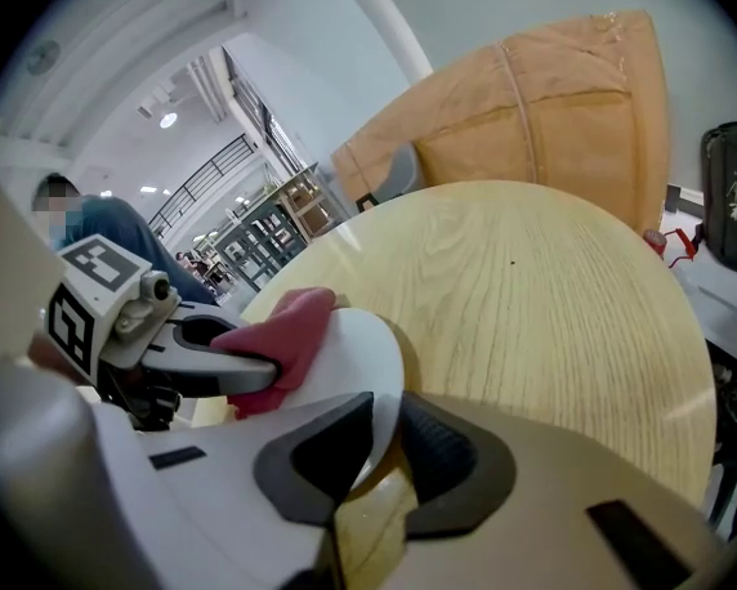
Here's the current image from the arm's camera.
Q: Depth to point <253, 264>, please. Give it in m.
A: 2.39 meters.
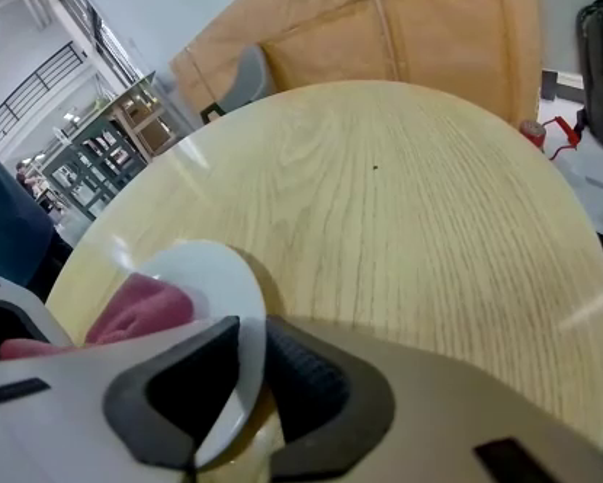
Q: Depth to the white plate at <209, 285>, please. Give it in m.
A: 0.14 meters.
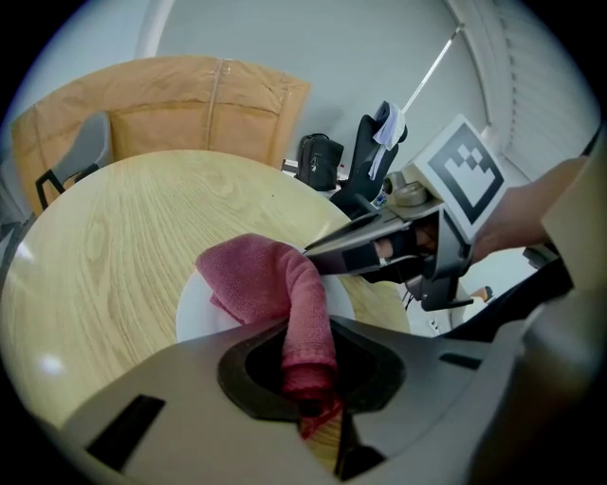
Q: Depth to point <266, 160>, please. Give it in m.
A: 0.71 meters.
